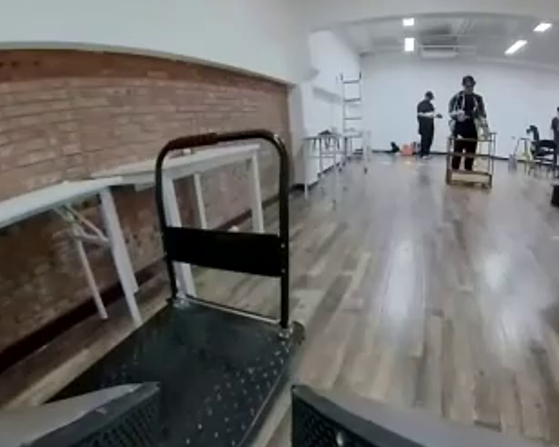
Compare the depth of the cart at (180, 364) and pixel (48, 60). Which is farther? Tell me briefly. Pixel (48, 60), by depth.
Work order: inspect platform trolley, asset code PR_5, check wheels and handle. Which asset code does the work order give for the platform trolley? PR_5
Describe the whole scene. A black platform cart with an upright handle stands on a wood-look floor, beside white tables along a brick wall. Farther back, two people in dark clothes stand near a white wall, one of them behind a wooden-framed cart. Bright lights are fixed to the ceiling, and parts of the gripper show at the bottom edge.
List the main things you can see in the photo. A black platform cart, white tables, a brick wall, a wooden-framed cart, two people, a ladder-like frame and ceiling lights.
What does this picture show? It shows a room with a wood-look floor, a black platform cart in the foreground and two people standing in the background.
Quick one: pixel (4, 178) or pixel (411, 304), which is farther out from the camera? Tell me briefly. The more distant is pixel (411, 304).
